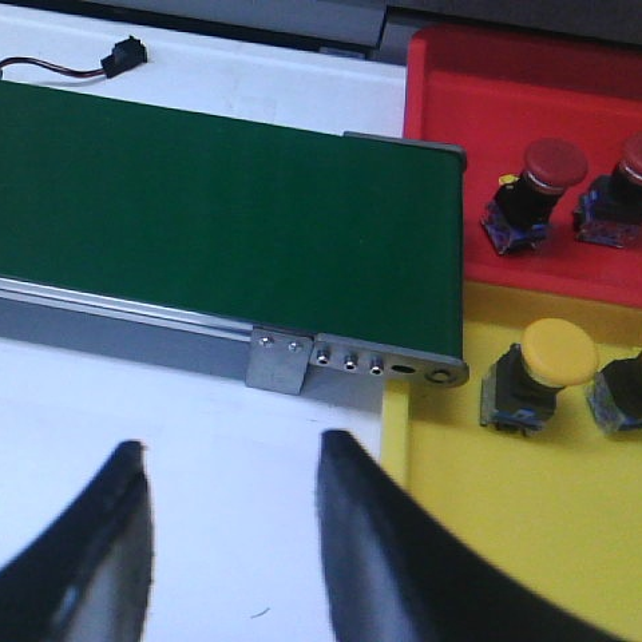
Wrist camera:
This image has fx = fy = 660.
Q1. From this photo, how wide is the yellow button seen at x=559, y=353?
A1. 1.4 inches

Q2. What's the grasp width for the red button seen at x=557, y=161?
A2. 1.5 inches

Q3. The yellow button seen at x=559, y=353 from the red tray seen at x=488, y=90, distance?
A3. 11.9 inches

